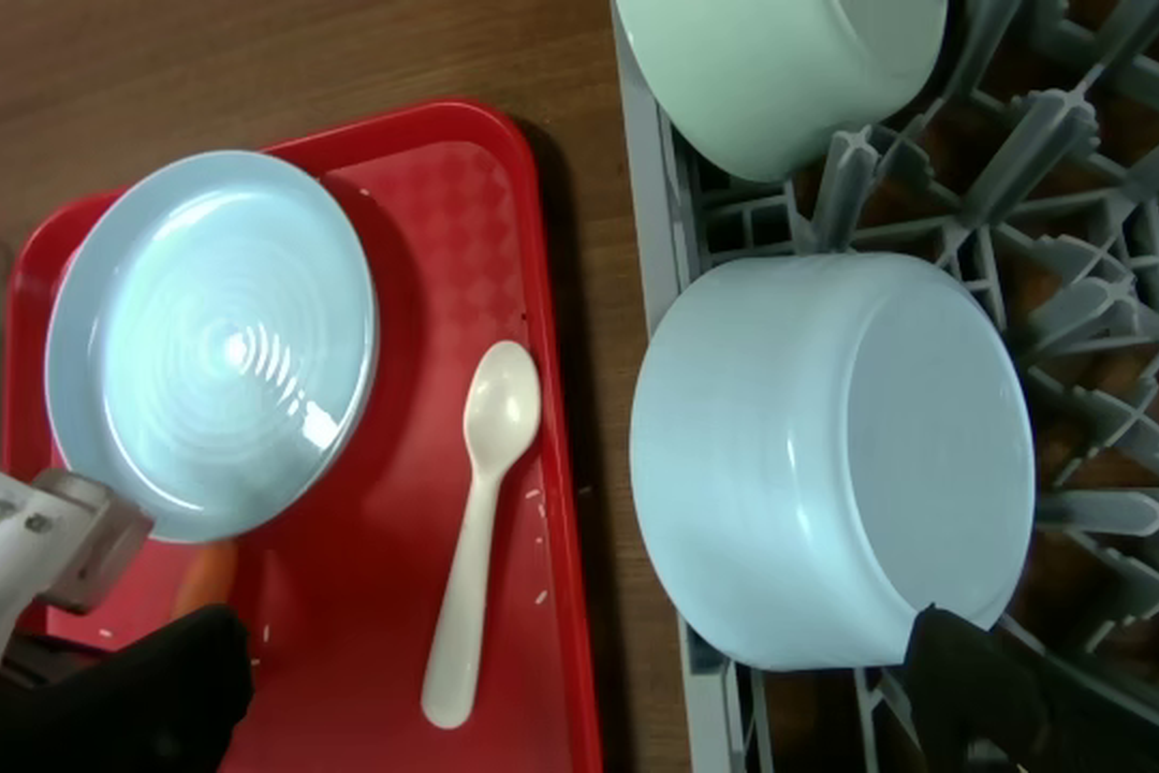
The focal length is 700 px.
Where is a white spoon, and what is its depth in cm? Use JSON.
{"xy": [503, 394], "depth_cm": 29.0}
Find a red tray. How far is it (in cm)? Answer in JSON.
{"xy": [426, 170], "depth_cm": 32.8}
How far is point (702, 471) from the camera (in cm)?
15.8
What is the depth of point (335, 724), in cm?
29.9
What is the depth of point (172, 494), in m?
0.329
